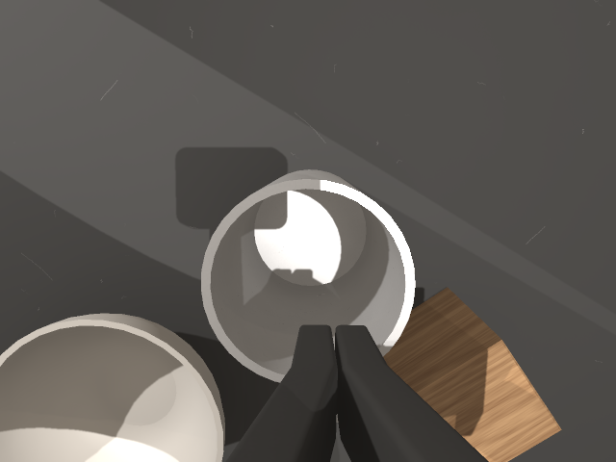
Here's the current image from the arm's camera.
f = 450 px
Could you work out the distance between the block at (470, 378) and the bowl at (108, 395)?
20 centimetres.
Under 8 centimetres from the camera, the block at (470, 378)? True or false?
False.
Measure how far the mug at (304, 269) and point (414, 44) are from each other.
13 centimetres.
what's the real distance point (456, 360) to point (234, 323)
10 centimetres.
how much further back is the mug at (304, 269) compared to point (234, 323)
9 centimetres.
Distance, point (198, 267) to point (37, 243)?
9 centimetres.
